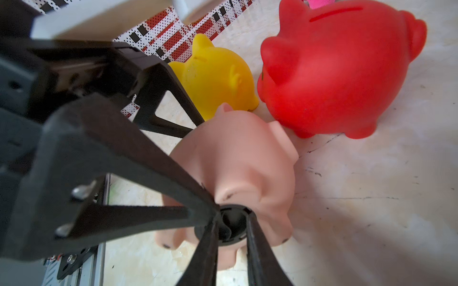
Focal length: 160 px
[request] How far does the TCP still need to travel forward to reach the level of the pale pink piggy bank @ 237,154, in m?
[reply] The gripper's remaining advance to be level with the pale pink piggy bank @ 237,154 is 0.025m.
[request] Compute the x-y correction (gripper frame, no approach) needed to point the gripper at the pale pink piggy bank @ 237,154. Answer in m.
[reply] The in-plane displacement from the gripper axis to the pale pink piggy bank @ 237,154 amounts to 0.004m right and 0.035m up.
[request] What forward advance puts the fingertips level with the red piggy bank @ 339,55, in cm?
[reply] To be level with the red piggy bank @ 339,55, the gripper must still advance 5.9cm.
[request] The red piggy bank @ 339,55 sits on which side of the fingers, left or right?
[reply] To grasp the red piggy bank @ 339,55, the jaws have to slide right.
